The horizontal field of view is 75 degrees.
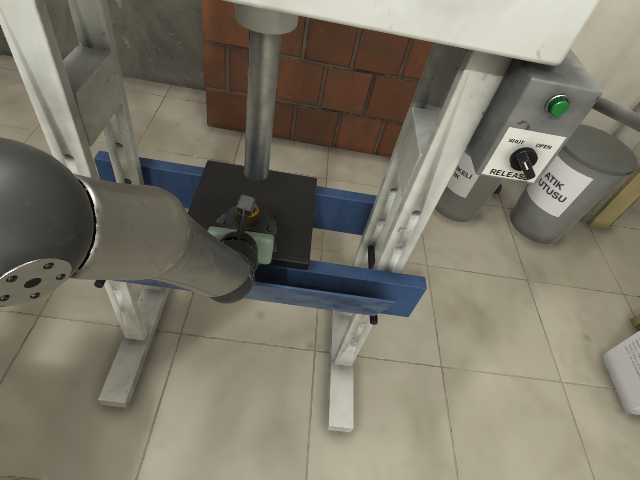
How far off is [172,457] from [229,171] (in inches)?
28.55

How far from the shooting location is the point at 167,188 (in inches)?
39.35

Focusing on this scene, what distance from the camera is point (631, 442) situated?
1.267 metres

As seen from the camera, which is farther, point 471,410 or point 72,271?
point 471,410

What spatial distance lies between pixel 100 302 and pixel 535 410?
1380 mm

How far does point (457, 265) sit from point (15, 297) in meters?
1.558

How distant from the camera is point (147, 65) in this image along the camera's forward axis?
2032mm

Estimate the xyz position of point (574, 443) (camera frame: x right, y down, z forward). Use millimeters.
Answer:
(756, 604, 1235)

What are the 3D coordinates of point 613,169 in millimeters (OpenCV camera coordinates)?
(1023, -246, 1450)

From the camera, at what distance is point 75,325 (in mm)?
1218

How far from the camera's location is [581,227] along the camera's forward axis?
190.2 cm

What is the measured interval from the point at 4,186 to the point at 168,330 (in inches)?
44.29

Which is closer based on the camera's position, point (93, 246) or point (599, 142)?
point (93, 246)

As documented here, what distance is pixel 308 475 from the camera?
3.494ft

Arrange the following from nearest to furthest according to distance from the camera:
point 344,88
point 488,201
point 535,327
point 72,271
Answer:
point 72,271 < point 535,327 < point 344,88 < point 488,201

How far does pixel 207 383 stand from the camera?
3.848ft

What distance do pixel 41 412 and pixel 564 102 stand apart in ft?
4.247

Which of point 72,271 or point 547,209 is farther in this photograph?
point 547,209

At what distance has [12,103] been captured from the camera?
1.811 meters

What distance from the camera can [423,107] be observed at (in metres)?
0.774

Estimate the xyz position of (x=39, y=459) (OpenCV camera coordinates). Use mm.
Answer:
(-669, 524, 993)

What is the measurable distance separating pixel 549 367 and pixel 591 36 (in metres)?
1.211

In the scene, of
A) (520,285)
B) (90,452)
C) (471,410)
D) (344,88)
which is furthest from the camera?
(344,88)
